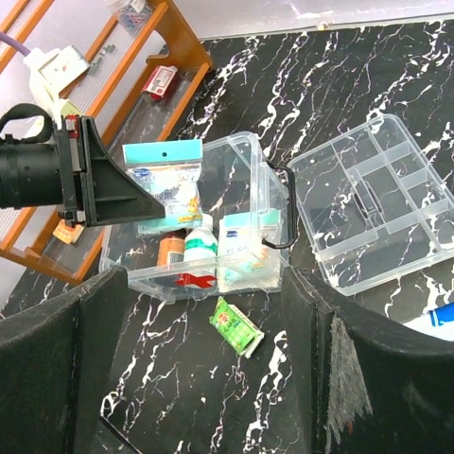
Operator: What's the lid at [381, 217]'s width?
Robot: Maybe 160 mm.
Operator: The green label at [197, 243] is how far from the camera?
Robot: Estimated at 502 mm.
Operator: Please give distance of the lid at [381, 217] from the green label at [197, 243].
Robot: Roughly 234 mm.
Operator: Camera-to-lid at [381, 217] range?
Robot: 437 mm from the camera.
